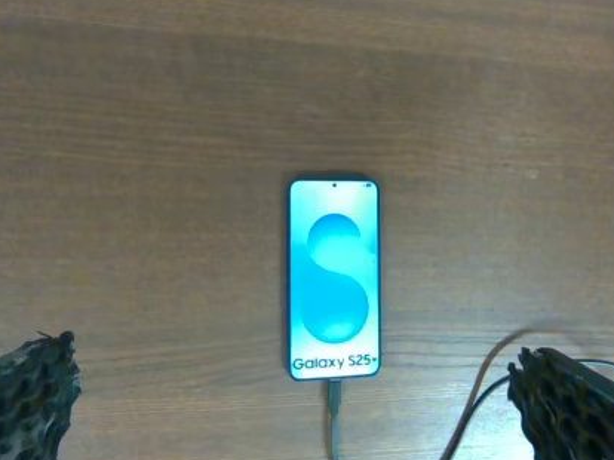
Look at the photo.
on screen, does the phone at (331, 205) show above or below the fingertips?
above

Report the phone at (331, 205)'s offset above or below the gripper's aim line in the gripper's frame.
down by 10.3 cm

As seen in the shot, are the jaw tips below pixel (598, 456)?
no

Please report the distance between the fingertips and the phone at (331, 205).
about 29.5 cm

